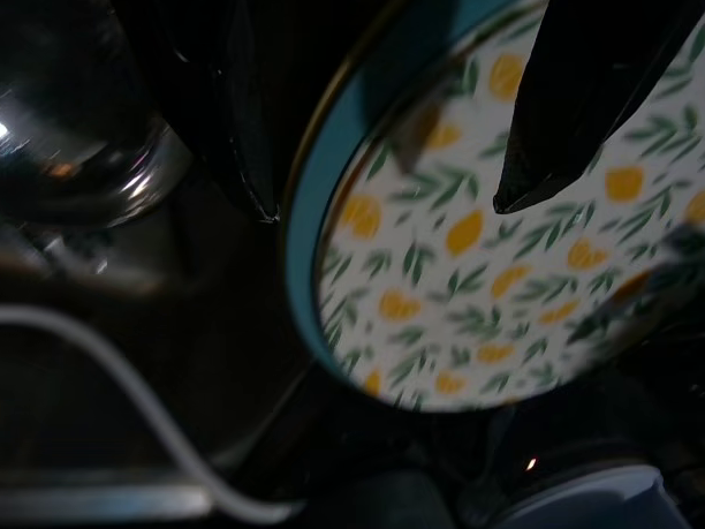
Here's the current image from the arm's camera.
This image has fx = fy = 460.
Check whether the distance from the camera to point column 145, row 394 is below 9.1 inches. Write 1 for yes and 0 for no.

0

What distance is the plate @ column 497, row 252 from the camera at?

About 6.9 inches.

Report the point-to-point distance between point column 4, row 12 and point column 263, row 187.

About 10.2 inches.

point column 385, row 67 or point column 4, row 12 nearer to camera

Point column 385, row 67.

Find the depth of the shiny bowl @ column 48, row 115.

About 11.0 inches.

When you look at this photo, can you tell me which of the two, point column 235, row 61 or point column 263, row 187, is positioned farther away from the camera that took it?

Point column 263, row 187.

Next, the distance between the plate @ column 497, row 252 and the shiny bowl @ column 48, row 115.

About 11.1 inches.

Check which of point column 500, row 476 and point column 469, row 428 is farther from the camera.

Point column 500, row 476.

